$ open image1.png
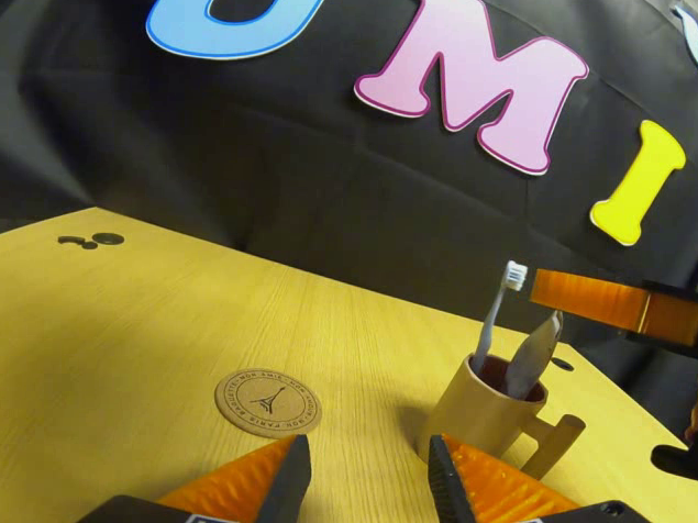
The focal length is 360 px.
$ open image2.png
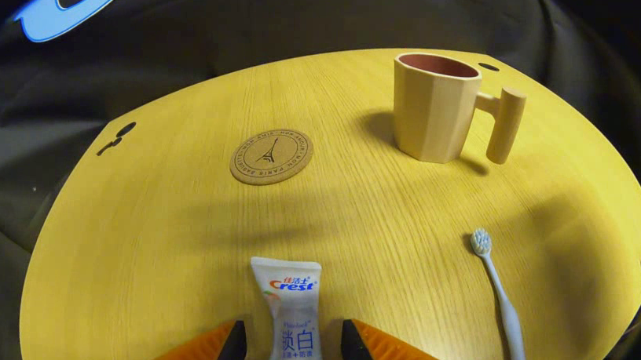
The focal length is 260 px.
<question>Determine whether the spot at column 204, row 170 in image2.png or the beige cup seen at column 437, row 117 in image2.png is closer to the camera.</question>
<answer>The beige cup seen at column 437, row 117 in image2.png.</answer>
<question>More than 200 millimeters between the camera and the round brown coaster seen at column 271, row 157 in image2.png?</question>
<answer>Yep.</answer>
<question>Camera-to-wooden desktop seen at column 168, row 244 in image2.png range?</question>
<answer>About 200 millimeters.</answer>
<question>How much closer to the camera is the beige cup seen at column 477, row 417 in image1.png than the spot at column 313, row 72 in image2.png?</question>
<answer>228 millimeters.</answer>
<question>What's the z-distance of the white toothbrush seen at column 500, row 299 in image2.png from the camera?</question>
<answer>About 129 millimeters.</answer>
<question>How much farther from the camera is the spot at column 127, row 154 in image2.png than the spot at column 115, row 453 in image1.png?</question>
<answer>184 millimeters.</answer>
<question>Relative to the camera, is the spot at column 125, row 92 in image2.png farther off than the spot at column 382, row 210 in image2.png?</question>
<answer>Yep.</answer>
